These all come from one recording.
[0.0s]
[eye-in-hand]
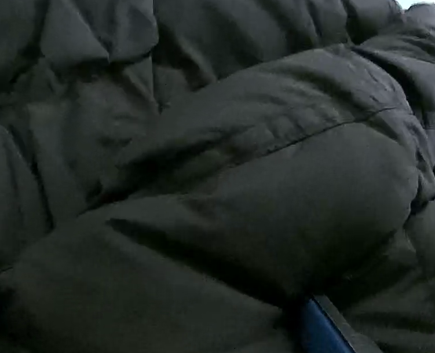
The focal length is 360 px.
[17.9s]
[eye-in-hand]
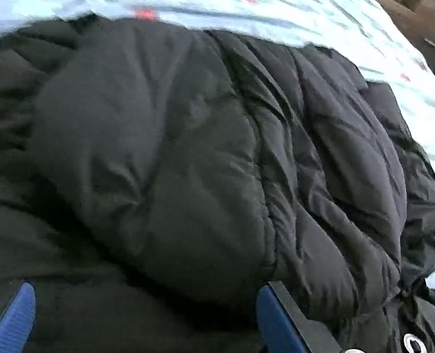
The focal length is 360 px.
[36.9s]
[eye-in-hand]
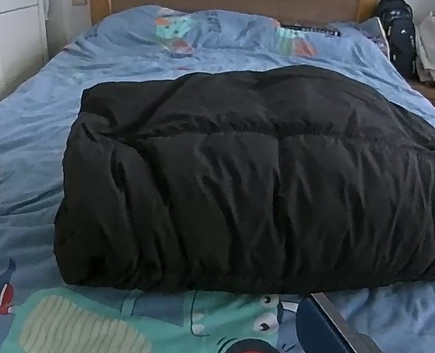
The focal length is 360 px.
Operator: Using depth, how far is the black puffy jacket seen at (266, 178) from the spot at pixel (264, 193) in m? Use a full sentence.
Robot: The real-world distance between the black puffy jacket seen at (266, 178) and the spot at pixel (264, 193) is approximately 0.015 m.
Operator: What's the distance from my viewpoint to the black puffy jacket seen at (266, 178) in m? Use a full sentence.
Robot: Looking through the camera, the black puffy jacket seen at (266, 178) is about 0.318 m away.
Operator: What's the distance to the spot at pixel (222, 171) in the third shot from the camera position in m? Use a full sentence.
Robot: The distance from the camera to the spot at pixel (222, 171) in the third shot comes out to 0.315 m.
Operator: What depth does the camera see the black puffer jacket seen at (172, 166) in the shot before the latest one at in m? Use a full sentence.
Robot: The distance between the lens and the black puffer jacket seen at (172, 166) in the shot before the latest one is 0.196 m.
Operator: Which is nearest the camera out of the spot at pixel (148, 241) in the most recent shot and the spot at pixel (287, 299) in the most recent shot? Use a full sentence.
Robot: Looking at the spot at pixel (148, 241) in the most recent shot and the spot at pixel (287, 299) in the most recent shot, what sits nearer the lens is the spot at pixel (148, 241) in the most recent shot.
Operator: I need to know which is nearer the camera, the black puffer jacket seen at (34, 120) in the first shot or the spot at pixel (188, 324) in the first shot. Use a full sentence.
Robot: In the depth comparison of the black puffer jacket seen at (34, 120) in the first shot and the spot at pixel (188, 324) in the first shot, the closer one is the spot at pixel (188, 324) in the first shot.
